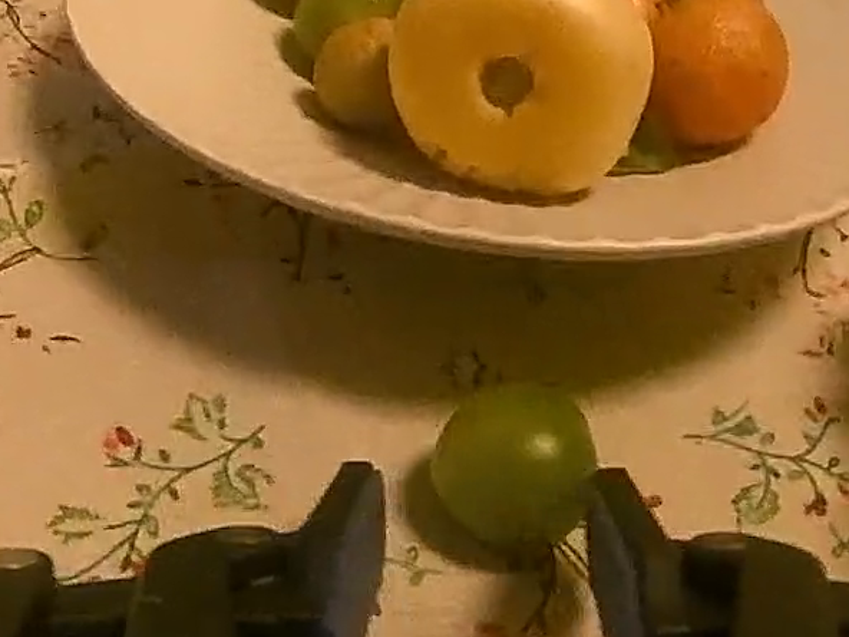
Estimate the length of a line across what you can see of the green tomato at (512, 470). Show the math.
Physical size ≈ 2.6 cm
Opposite edges: (491, 545), (536, 385)
Apparent size = √((536 − 491)² + (545 − 385)²) = 166 px
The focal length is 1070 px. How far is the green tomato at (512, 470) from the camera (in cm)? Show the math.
Depth = focal length × physical size / apparent size = 1070 × 2.6 / 166 = 16.8 cm
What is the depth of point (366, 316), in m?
0.22
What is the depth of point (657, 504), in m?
0.19
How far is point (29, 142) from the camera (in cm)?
23.5
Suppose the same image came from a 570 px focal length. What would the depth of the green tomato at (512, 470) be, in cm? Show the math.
Depth = focal length × physical size / apparent size = 570 × 2.6 / 166 = 8.9 cm
